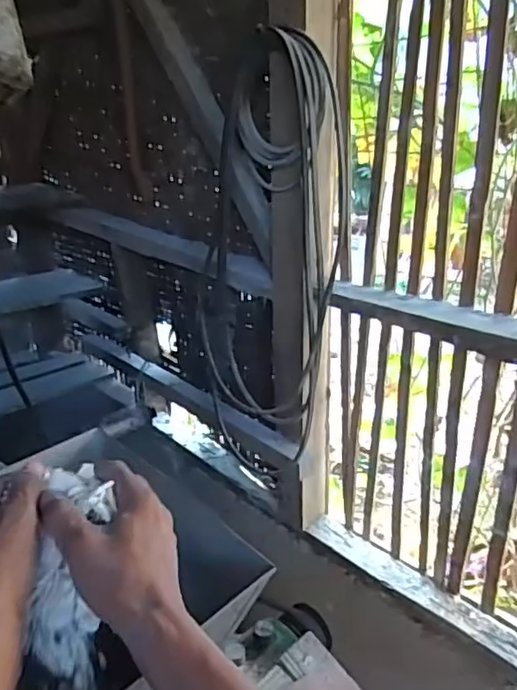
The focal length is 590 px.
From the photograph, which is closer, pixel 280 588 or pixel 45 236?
pixel 280 588

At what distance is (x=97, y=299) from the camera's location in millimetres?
1954

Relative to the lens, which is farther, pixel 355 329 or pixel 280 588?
pixel 280 588

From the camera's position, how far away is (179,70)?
1254 millimetres

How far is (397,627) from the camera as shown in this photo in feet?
4.143

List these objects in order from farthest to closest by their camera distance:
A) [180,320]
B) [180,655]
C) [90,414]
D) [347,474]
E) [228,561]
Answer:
[90,414] > [180,320] > [347,474] > [228,561] > [180,655]

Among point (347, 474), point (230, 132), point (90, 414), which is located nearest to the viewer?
point (230, 132)

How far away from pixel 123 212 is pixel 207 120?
17.57 inches

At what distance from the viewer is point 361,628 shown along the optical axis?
1.321 m

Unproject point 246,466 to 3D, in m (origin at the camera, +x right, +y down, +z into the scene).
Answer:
(-0.032, 0.331, 1.586)

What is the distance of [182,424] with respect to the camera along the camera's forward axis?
1.773 m

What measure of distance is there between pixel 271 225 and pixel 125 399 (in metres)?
1.044

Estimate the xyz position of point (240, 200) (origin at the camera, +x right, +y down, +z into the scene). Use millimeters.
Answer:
(-36, -286, 1165)

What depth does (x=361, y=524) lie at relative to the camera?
1396mm

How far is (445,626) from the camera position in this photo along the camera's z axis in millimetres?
1179

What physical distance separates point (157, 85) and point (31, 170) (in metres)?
0.667

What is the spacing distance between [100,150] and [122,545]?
1438 millimetres

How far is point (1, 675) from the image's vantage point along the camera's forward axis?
327 mm

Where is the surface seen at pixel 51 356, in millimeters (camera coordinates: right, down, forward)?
(-771, 44, 2179)

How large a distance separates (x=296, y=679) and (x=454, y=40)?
2.891ft

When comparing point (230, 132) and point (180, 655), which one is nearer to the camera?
point (180, 655)

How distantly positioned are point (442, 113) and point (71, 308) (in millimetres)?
1203

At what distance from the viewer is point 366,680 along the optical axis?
1307 mm
